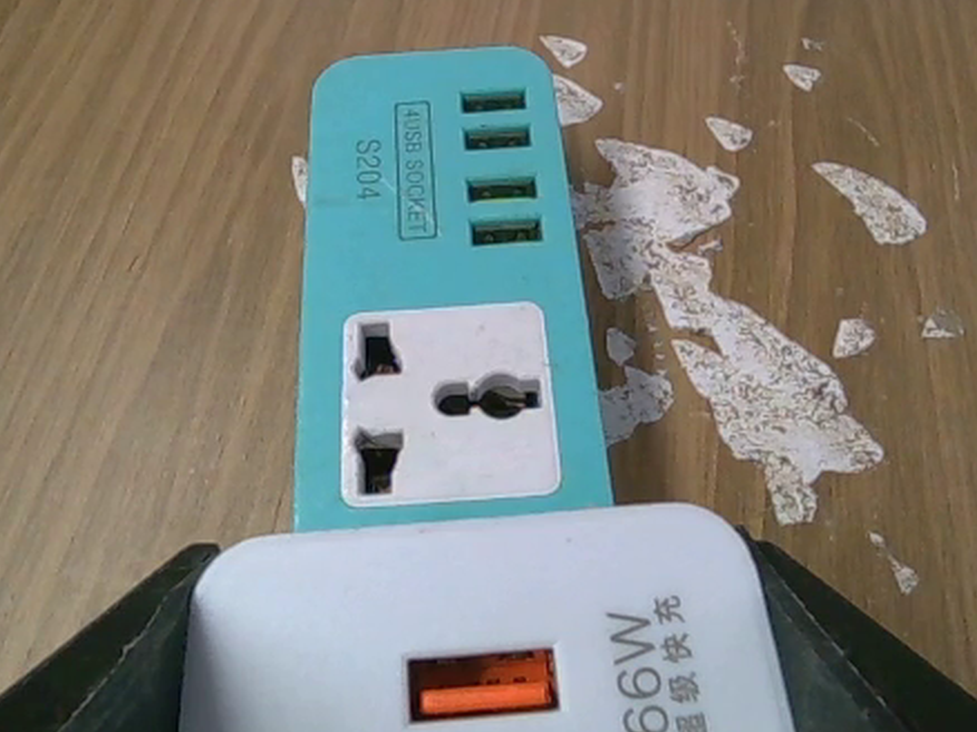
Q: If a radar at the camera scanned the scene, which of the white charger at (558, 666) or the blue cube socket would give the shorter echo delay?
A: the white charger
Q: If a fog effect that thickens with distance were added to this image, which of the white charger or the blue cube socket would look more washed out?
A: the blue cube socket
